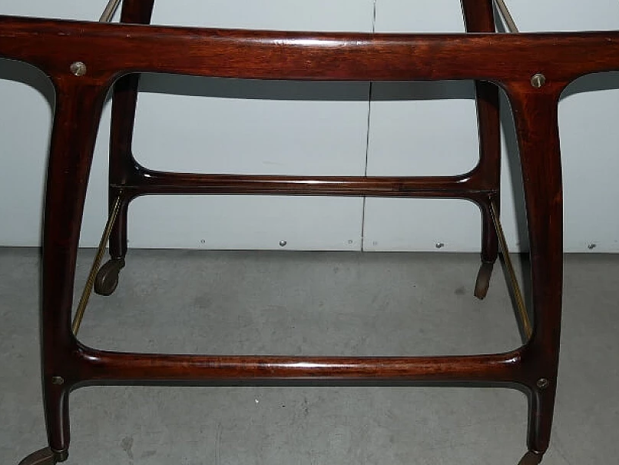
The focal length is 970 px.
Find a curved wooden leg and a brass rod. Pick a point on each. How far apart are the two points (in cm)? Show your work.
Curved wooden leg: at (540, 264), depth ≈ 106.4 cm
Brass rod: at (96, 266), depth ≈ 125.1 cm
Gap across the image ≈ 52.7 cm
Depth gap = 125.1 - 106.4 = 18.7 cm
Straight-line distance = √(gap across the image² + depth gap²) = √(52.7² + 18.7²) = 55.9 cm
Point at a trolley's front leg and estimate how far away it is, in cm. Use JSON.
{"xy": [61, 257], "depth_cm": 105.5}
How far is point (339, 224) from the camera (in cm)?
162.5
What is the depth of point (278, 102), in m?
1.51
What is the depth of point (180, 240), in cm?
164.0
